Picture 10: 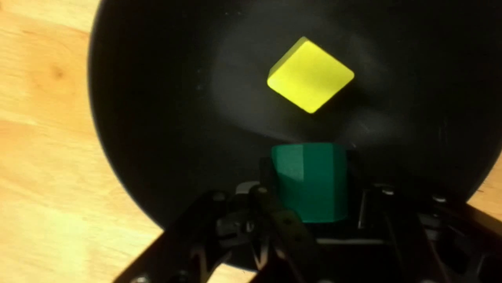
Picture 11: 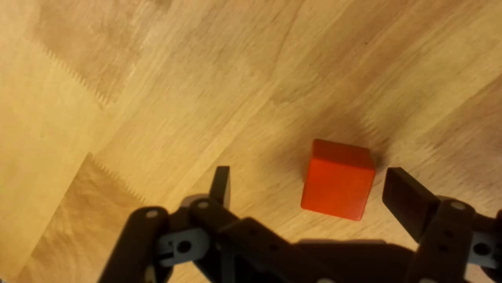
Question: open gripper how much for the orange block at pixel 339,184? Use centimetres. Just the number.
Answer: 3.3

